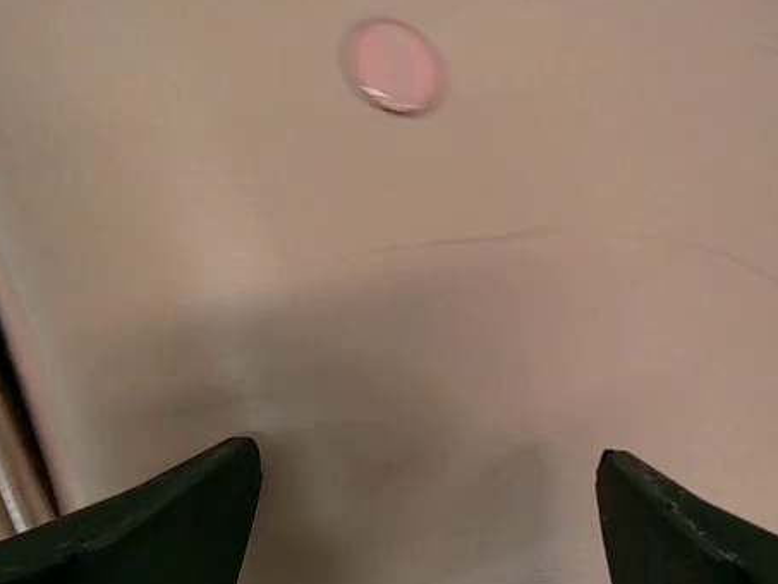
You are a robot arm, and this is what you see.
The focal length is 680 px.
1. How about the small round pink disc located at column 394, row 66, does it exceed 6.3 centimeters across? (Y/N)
N
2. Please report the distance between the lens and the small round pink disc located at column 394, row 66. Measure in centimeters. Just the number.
16.9
